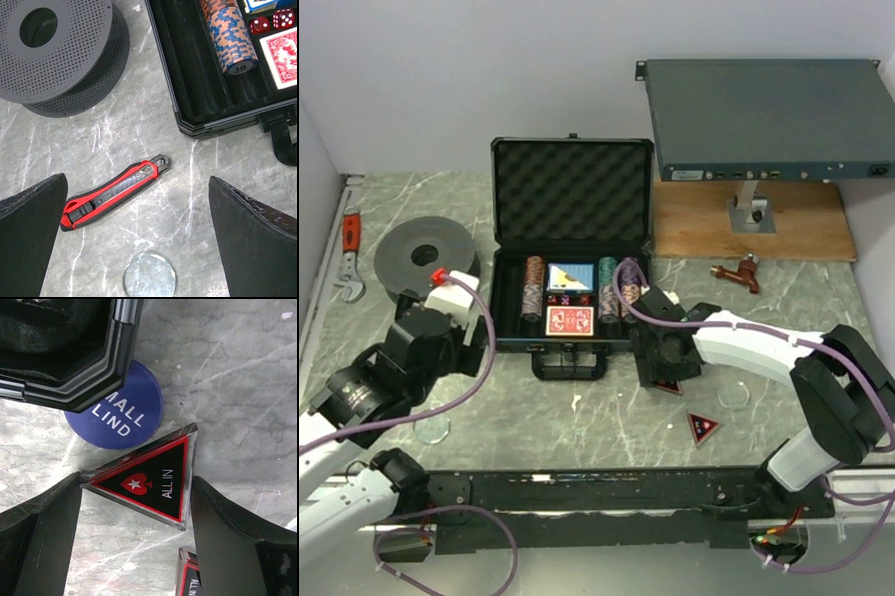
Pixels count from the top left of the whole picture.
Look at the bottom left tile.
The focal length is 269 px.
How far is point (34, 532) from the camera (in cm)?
8.5
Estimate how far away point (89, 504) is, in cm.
16.6
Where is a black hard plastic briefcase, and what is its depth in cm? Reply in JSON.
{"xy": [83, 379], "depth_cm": 7.4}
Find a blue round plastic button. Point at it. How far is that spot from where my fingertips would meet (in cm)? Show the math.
Where the fingertips would meet: at (135, 480), depth ≈ 14.9 cm
Blue round plastic button: at (117, 416), depth ≈ 13.1 cm
Ahead = object depth - fingertip depth = 13.1 - 14.9 = -1.8 cm
Right of the fingertips ≈ -0.8 cm
Down from the fingertips ≈ -3.3 cm
Total distance = sqrt(ahead^2 + right^2 + down^2) = sqrt((-1.8)^2 + (-0.8)^2 + (-3.3)^2) = 3.8 cm
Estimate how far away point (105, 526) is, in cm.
17.6
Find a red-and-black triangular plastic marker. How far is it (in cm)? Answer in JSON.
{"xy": [150, 478], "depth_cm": 14.5}
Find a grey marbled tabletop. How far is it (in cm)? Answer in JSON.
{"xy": [281, 392], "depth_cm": 12.8}
